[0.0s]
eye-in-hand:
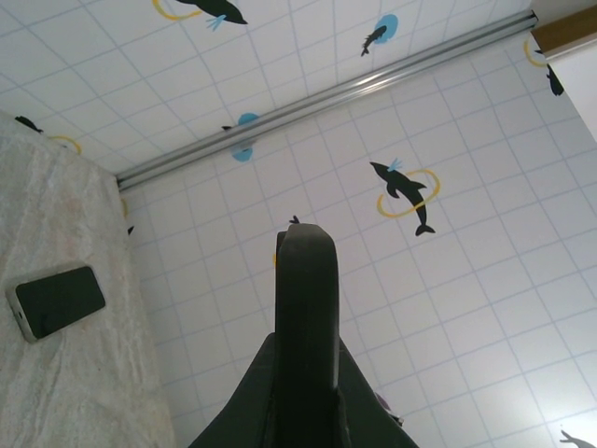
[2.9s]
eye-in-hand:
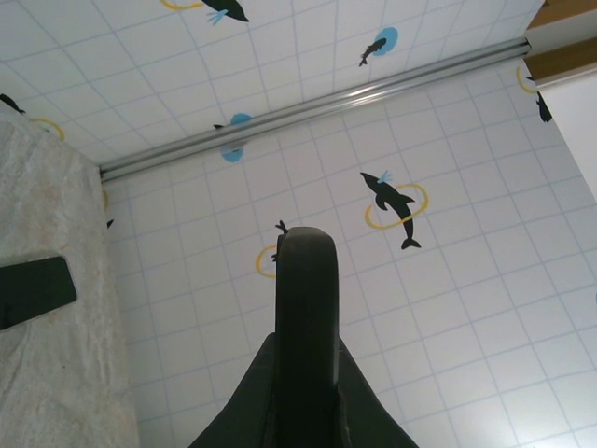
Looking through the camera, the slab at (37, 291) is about 0.461 m away.
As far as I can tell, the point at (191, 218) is 0.768 m from the camera.
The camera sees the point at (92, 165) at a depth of 0.715 m.
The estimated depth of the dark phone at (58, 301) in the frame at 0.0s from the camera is 0.472 m.
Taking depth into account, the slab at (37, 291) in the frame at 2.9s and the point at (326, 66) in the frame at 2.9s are 0.595 m apart.
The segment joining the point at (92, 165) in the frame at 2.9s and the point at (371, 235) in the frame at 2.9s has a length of 0.569 m.
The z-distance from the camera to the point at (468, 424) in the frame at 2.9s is 0.643 m.
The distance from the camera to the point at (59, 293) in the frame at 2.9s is 0.497 m.
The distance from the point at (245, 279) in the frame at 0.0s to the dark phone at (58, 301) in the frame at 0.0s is 0.348 m.
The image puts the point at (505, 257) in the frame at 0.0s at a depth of 0.696 m.
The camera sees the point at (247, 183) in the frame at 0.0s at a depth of 0.796 m.
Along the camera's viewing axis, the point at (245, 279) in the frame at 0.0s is 0.752 m out.
